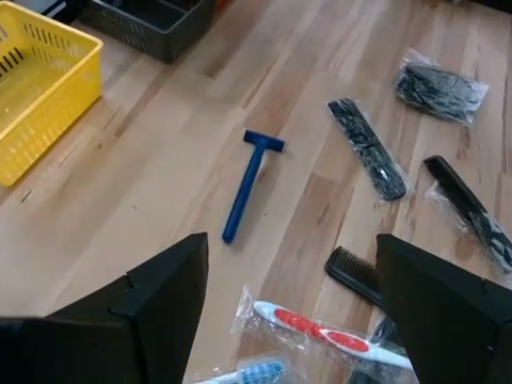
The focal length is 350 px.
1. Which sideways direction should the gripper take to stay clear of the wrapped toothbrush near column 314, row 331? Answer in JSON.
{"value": "left"}
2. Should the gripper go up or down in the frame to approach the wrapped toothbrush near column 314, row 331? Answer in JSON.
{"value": "down"}
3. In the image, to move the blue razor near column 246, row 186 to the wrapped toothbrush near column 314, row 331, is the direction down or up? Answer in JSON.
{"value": "down"}
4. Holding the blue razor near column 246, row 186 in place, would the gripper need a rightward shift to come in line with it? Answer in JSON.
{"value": false}
